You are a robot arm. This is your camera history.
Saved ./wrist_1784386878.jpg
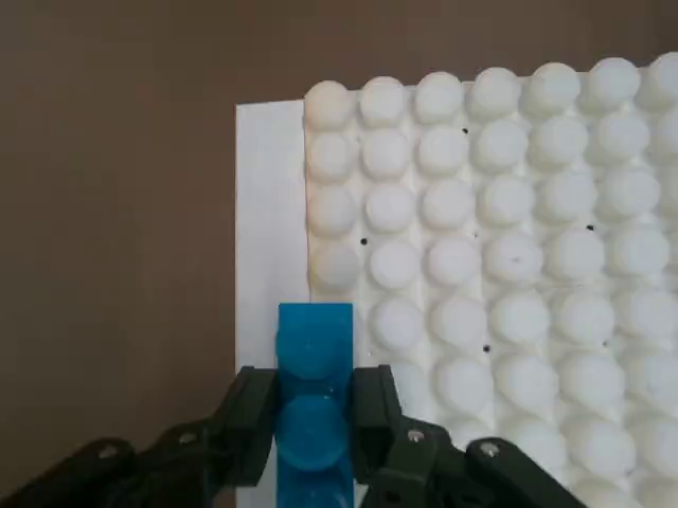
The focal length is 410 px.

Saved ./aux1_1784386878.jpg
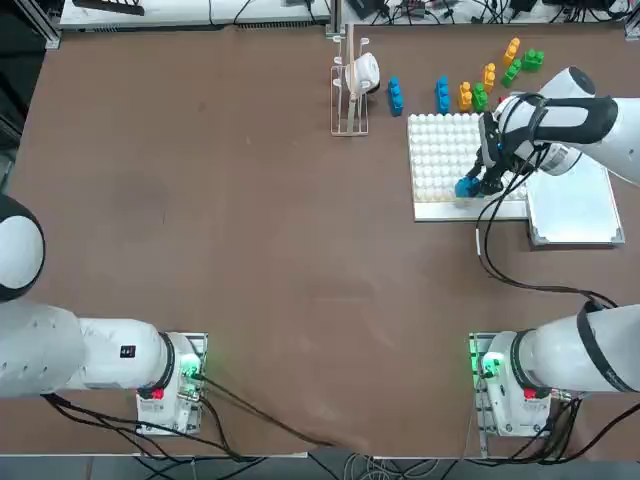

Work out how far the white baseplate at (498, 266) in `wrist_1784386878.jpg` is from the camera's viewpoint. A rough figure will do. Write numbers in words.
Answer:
twenty-one centimetres
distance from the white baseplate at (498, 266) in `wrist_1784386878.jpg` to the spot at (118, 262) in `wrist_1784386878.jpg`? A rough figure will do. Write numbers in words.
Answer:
twenty-two centimetres
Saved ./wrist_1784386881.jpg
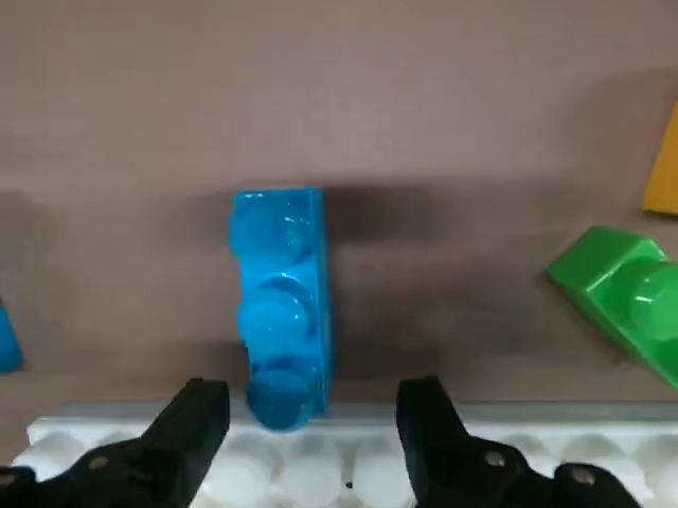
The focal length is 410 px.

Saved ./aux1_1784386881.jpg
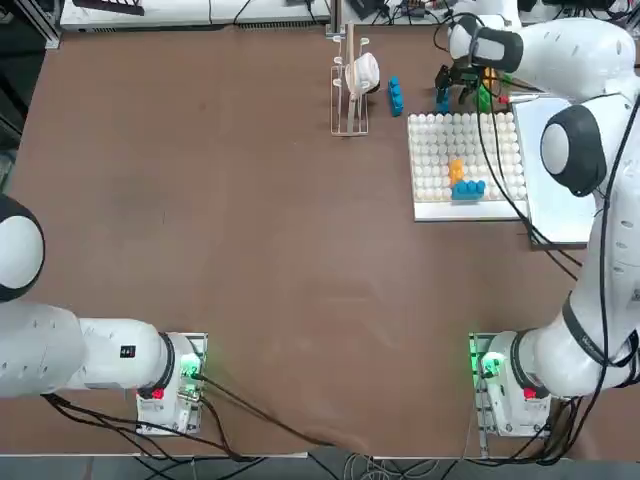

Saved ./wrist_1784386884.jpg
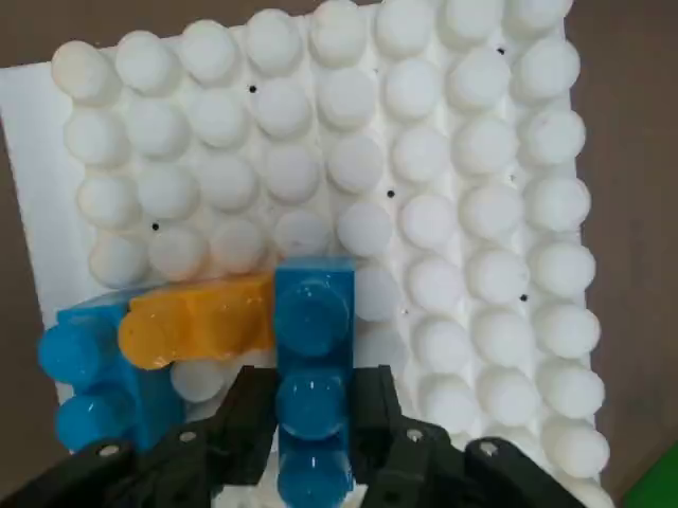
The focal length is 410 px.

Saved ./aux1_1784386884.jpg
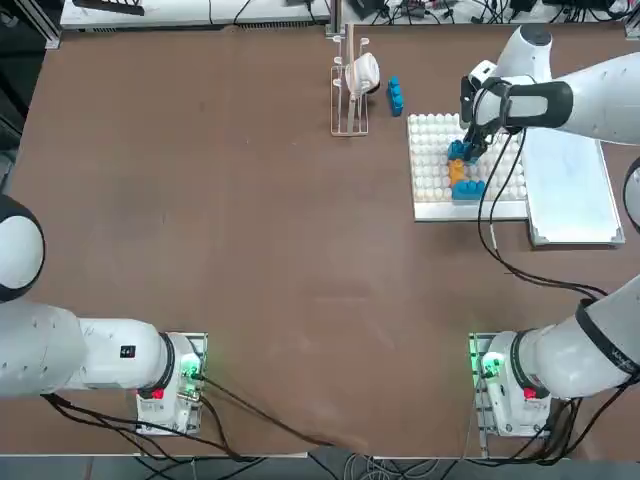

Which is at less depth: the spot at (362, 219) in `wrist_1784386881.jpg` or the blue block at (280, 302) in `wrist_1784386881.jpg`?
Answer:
the blue block at (280, 302) in `wrist_1784386881.jpg`
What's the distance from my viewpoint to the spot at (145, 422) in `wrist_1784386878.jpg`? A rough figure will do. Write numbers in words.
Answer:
twenty-four centimetres
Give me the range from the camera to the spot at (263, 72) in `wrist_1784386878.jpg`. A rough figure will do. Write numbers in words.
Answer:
twenty-seven centimetres
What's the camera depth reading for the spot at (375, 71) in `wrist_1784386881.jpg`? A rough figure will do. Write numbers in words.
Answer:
eighteen centimetres
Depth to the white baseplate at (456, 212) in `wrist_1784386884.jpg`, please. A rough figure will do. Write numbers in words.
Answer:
twenty centimetres
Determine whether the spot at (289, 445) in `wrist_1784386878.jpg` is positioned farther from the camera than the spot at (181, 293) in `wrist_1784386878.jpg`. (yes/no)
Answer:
no
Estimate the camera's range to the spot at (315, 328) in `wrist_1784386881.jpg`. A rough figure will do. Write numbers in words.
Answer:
sixteen centimetres
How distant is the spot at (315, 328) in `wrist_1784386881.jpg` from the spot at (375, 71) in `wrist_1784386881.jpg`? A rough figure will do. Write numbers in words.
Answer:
eleven centimetres
